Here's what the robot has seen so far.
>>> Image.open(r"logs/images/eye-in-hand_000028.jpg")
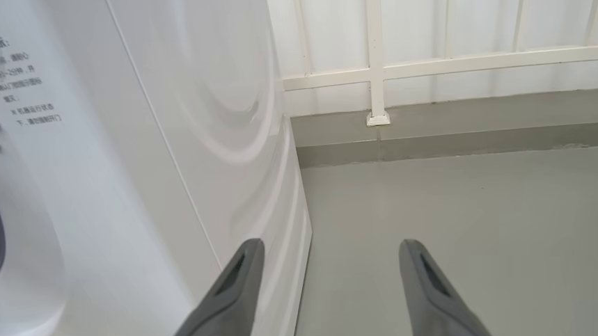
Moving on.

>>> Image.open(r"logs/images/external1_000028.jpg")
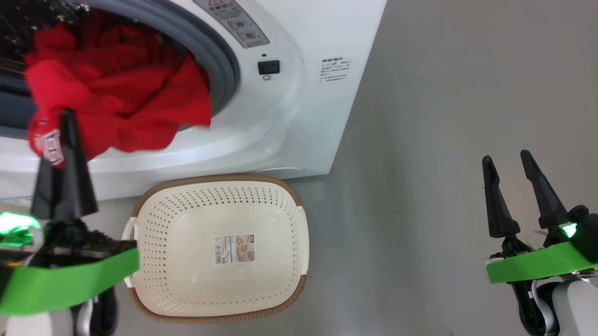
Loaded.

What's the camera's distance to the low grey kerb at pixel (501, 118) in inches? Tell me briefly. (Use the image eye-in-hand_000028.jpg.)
Looks like 37.4 in.
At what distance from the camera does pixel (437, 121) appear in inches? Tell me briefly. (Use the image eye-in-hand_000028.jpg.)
Estimated at 39.6 in.
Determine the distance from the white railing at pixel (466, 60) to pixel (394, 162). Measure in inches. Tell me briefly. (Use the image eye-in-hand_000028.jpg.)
About 13.4 in.
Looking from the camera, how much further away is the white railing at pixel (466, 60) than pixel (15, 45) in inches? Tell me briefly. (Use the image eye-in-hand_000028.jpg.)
by 29.9 in
